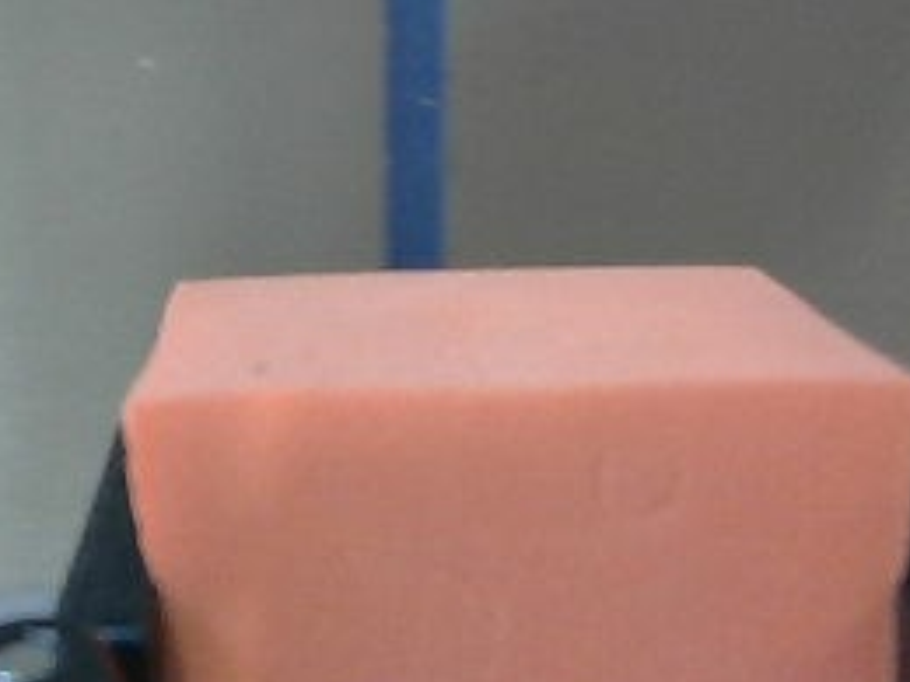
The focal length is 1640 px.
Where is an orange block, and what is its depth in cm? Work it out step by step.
Pixel: (526, 554)
Edge pixels: (162, 608), (894, 608)
Apparent span = 894 - 162 = 732 px
Real span ~ 5.5 cm
Distance from the camera = focal length * real span / apparent span = 1640 * 5.5 / 732 = 12.3 cm
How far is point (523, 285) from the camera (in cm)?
16.5
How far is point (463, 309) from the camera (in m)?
0.152
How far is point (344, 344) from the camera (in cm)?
13.9
